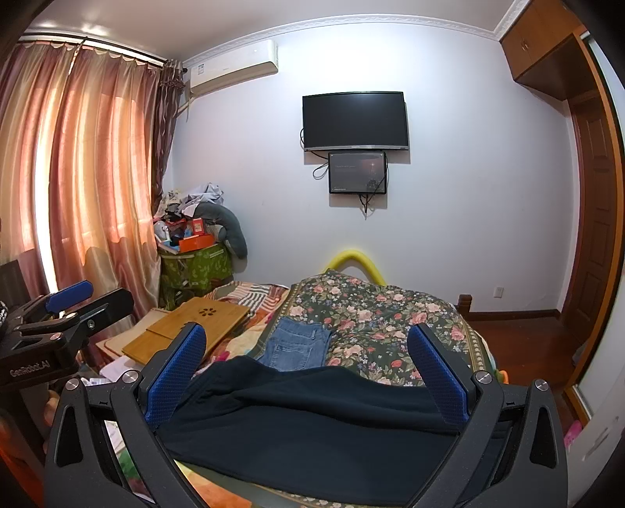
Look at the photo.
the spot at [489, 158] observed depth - 4.2 feet
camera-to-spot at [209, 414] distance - 1.3 feet
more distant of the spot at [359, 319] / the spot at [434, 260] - the spot at [434, 260]
